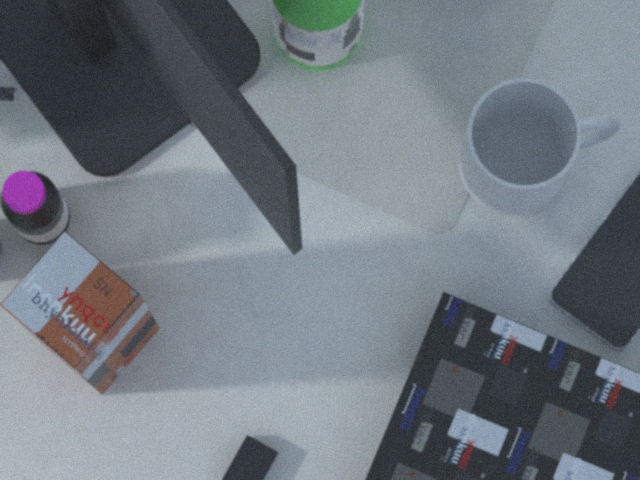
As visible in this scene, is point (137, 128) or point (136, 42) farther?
point (137, 128)

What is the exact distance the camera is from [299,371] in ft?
5.88

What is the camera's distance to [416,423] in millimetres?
1730

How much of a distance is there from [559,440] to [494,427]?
49 mm

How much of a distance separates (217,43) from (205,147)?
8.2 cm

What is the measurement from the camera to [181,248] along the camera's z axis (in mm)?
1809

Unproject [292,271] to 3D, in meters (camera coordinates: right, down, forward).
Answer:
(-0.021, 0.024, 1.805)

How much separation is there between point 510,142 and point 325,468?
0.955ft

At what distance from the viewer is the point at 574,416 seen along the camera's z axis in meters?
1.73

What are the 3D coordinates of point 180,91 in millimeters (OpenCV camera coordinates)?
(-97, -103, 1620)

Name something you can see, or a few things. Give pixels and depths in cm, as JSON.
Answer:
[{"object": "box", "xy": [82, 312], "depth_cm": 160.2}]

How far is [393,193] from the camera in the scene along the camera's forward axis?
1.81m

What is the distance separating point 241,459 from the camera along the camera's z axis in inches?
69.56

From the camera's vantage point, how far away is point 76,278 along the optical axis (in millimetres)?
1605

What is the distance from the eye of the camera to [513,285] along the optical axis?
1.80 m

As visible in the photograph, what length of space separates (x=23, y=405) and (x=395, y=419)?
0.951ft
